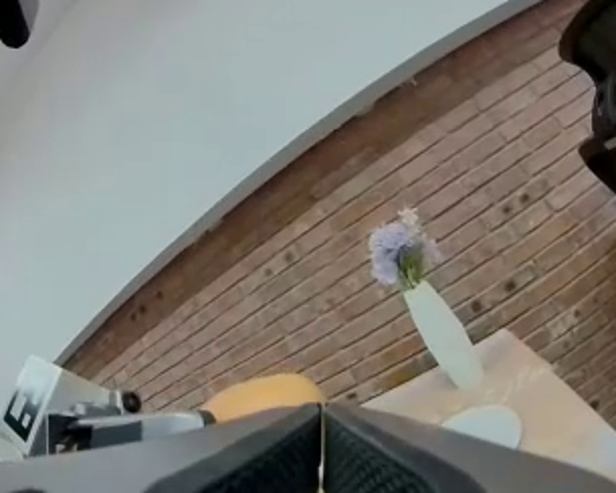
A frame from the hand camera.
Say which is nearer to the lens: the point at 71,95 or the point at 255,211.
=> the point at 255,211
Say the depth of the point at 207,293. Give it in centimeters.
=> 105.1 cm
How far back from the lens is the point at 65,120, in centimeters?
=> 115.8 cm
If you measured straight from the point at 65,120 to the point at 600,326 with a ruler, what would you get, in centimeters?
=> 218.2 cm
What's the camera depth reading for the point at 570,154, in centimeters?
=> 68.1 cm
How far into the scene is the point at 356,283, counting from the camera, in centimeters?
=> 88.1 cm
